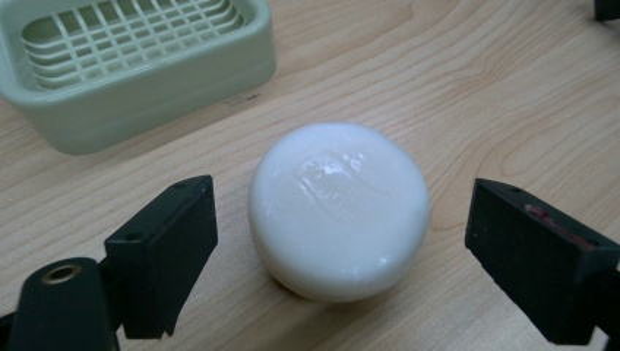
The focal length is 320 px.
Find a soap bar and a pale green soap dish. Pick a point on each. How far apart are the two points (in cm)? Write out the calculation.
Soap bar: pixel (338, 209), depth ≈ 10.4 cm
Pale green soap dish: pixel (203, 47), depth ≈ 14.2 cm
Difference across the image ≈ 8.9 cm
Depth difference = 14.2 − 10.4 = 3.8 cm
Straight-line distance = √(difference across the image² + depth difference²) = √(8.9² + 3.8²) = 9.7 cm
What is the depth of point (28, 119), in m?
0.130
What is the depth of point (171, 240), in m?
0.071
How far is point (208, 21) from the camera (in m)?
0.175
